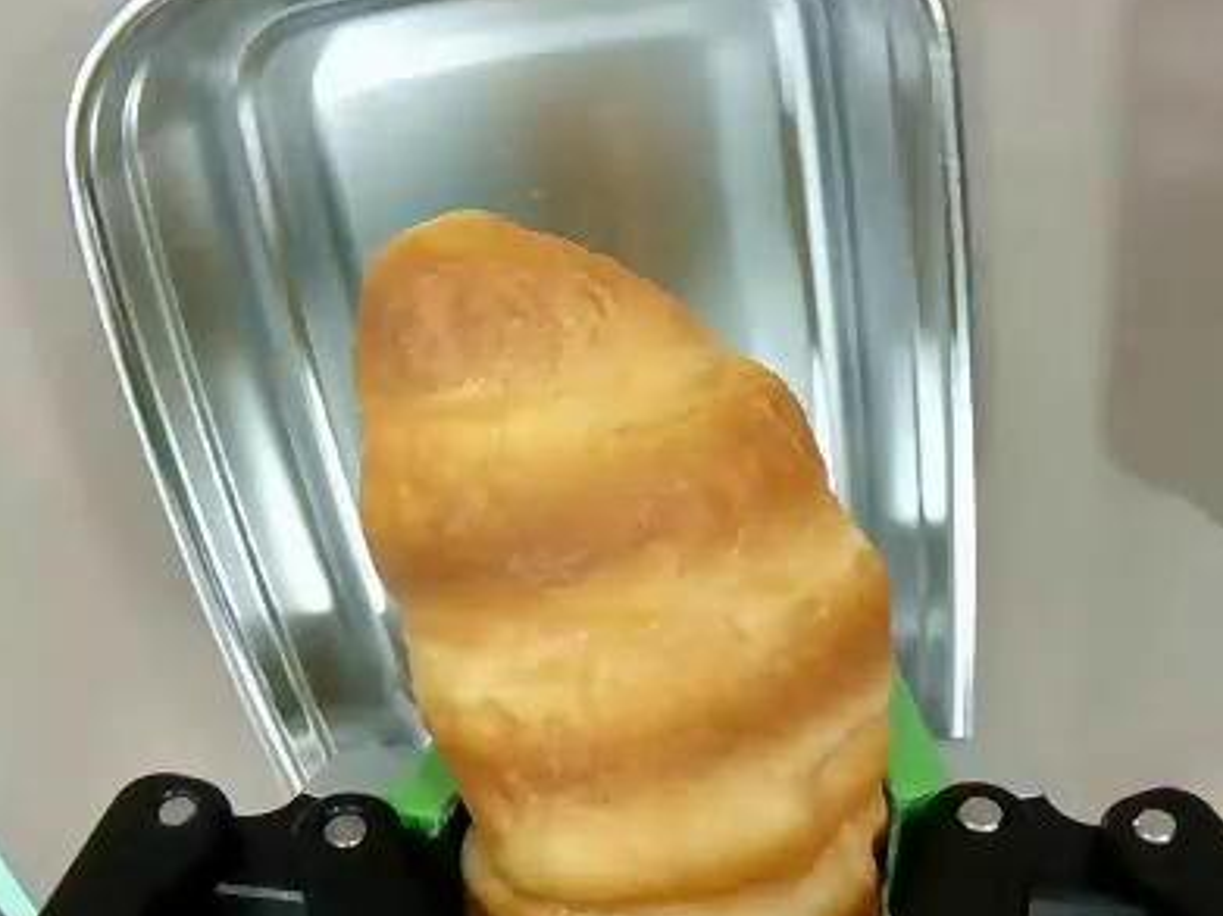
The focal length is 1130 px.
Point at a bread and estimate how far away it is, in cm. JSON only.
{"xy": [642, 595], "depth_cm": 9.5}
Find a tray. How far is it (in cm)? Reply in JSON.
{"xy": [683, 70], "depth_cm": 20.1}
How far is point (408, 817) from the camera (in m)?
0.10
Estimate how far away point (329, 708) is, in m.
0.23
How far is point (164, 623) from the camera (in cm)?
24.0
